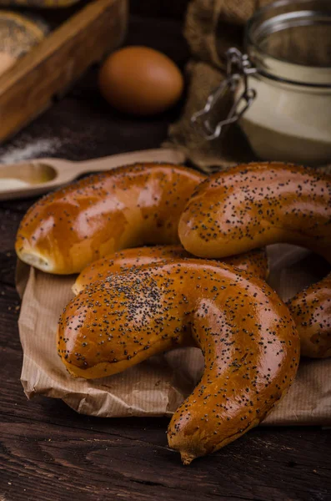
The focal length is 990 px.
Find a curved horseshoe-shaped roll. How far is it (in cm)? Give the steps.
Position in the image: (183, 321)
Edges: (69, 302), (293, 377)
Size in the image = sqrt((293 - 69)^2 + (377 - 302)^2) = 236 px
True size: about 11.2 cm
Depth = focal length * true size / size in the image = 990 * 11.2 / 236 = 47.0 cm
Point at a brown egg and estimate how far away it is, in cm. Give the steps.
Position in the image: (140, 81)
Edges: (99, 74), (183, 87)
Size in the image = sqrt((183 - 99)^2 + (87 - 74)^2) = 85 px
True size: about 6.0 cm
Depth = focal length * true size / size in the image = 990 * 6.0 / 85 = 69.9 cm
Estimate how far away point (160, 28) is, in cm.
84.2
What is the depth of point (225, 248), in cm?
50.9
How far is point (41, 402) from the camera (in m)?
0.49
